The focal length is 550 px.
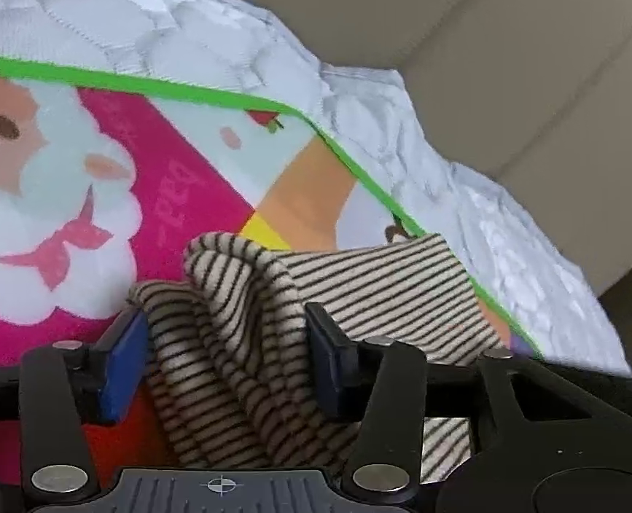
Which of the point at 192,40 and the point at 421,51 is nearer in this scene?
the point at 192,40

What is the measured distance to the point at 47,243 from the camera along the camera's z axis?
0.160 metres

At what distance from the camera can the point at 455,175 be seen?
555mm

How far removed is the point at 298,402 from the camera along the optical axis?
0.131 m

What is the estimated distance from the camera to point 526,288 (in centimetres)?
47.6

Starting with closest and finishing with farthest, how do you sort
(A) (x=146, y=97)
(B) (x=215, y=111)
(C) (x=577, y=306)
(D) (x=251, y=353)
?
(D) (x=251, y=353)
(A) (x=146, y=97)
(B) (x=215, y=111)
(C) (x=577, y=306)

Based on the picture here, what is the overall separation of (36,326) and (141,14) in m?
0.234

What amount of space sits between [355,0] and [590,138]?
325mm

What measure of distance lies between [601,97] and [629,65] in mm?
51

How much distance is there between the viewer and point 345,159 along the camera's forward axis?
1.126 ft

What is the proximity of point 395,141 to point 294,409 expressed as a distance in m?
0.326

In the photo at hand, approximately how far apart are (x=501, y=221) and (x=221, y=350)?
0.469 meters

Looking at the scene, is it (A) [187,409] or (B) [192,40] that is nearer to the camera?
(A) [187,409]

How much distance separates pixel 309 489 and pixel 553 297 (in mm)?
541

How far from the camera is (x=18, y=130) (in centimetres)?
17.4

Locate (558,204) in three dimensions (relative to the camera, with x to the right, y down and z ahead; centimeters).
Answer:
(29.9, -5.5, 62.5)

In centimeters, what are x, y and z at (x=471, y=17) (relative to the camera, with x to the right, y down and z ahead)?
(15.2, -21.4, 46.1)

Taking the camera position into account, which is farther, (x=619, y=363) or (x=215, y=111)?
(x=619, y=363)

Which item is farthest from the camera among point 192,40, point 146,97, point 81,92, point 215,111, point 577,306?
point 577,306

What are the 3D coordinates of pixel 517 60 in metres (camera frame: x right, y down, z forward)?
(0.207, -0.185, 0.494)

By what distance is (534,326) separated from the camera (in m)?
0.431

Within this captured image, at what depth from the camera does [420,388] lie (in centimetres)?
9.1

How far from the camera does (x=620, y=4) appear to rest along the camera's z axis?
466mm
